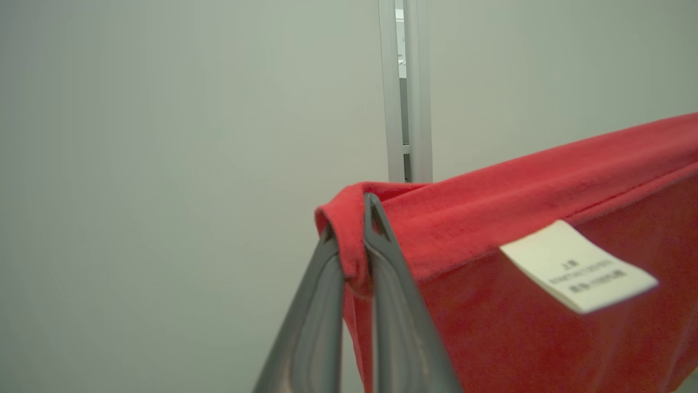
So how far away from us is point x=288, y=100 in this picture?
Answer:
16.1 inches
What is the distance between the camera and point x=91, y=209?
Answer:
14.3 inches
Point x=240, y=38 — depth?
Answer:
15.2 inches
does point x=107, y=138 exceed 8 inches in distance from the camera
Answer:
Yes
